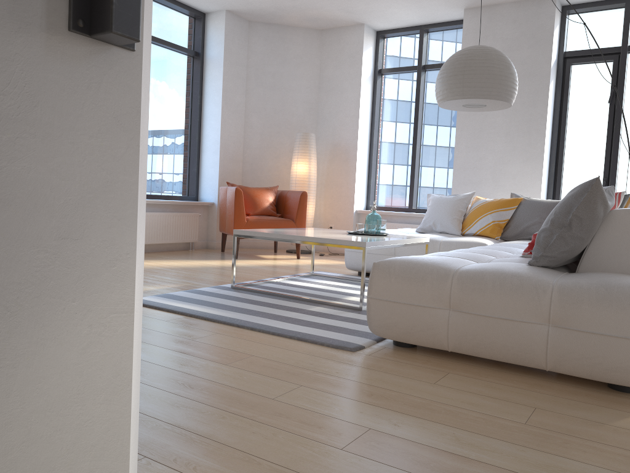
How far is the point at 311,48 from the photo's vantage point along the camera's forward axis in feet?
24.2

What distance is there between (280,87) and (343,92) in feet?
2.81

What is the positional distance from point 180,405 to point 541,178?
17.1 feet

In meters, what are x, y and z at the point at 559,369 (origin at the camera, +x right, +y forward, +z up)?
(0.98, 2.19, -0.54)

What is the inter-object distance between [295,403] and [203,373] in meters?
0.44

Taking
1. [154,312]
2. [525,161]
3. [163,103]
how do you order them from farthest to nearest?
[163,103], [525,161], [154,312]

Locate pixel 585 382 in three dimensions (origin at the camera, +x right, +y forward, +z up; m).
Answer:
(1.11, 2.23, -0.60)

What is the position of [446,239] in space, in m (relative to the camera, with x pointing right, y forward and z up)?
(1.14, 4.72, -0.02)

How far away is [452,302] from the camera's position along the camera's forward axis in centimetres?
241

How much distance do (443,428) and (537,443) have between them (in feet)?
0.90

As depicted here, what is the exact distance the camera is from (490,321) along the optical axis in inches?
91.2

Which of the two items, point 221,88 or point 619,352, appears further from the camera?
point 221,88

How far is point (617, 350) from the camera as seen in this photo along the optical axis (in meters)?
2.06

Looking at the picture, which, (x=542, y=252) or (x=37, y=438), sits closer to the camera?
(x=37, y=438)

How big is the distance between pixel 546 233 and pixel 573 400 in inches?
32.0

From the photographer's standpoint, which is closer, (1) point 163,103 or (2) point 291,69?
(1) point 163,103

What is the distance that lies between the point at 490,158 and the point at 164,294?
4.16 metres

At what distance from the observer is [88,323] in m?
0.87

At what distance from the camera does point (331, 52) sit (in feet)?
24.0

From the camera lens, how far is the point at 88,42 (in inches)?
32.8

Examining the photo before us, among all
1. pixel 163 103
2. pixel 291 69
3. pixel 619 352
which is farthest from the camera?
pixel 291 69

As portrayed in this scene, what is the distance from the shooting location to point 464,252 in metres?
3.09

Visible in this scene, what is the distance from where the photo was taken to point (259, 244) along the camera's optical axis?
741 centimetres
